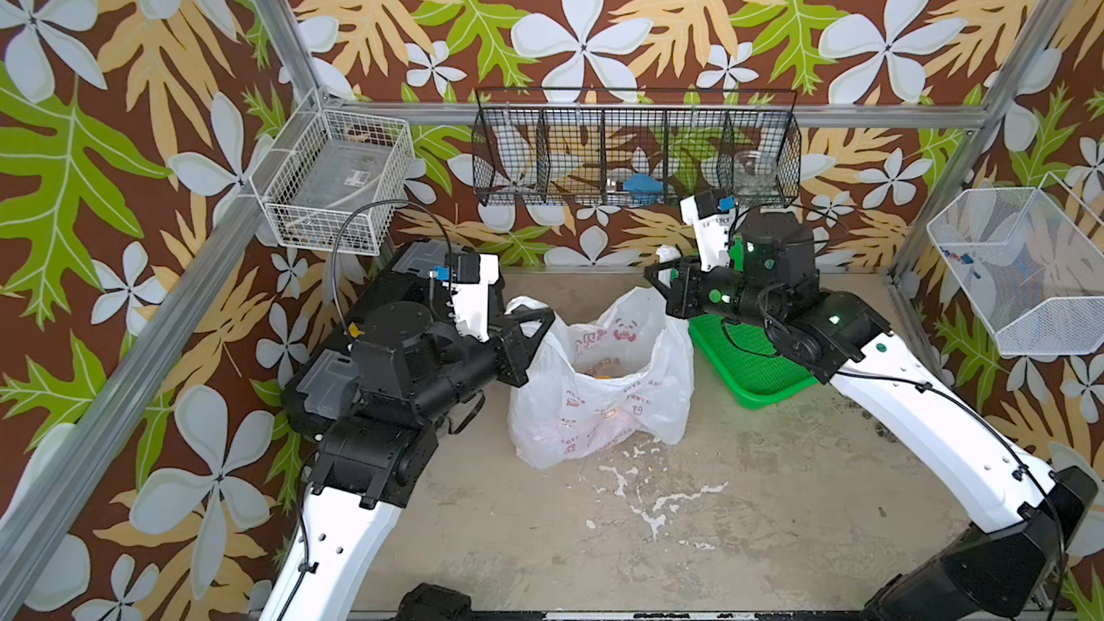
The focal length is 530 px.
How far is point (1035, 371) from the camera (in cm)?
85.5
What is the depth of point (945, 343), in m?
1.108
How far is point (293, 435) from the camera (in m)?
0.893
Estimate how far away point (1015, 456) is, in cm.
43.8
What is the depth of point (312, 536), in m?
0.418
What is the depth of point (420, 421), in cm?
48.2
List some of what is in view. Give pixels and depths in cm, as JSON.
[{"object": "black wire basket", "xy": [581, 148], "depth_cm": 99.8}, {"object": "blue object in basket", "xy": [644, 190], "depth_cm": 95.9}]
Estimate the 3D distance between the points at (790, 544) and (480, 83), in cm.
93.6
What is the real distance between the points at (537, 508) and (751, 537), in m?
0.354
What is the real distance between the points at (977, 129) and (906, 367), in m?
0.736
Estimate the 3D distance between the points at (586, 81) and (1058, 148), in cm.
75.7
